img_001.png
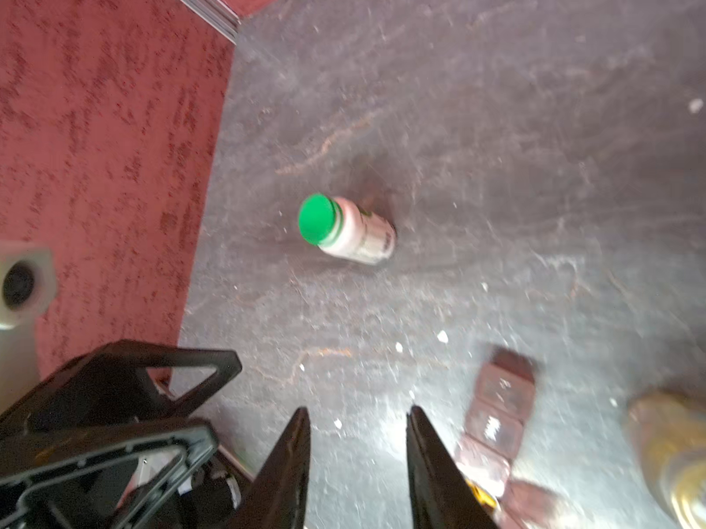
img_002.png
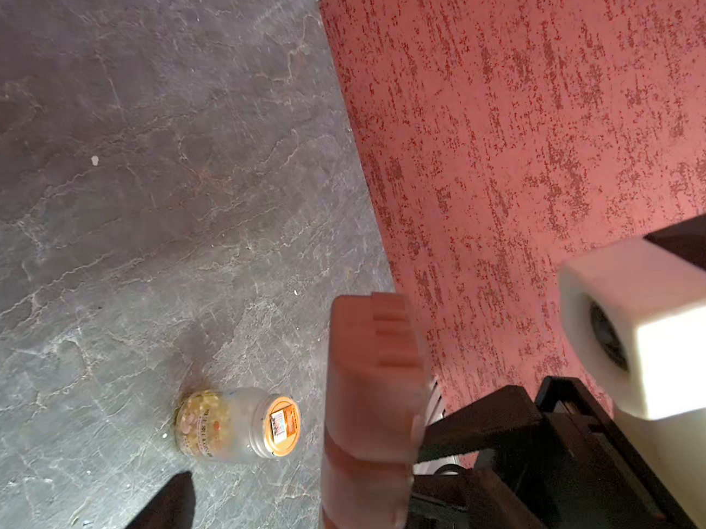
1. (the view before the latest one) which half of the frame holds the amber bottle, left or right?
right
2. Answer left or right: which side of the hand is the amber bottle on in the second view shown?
left
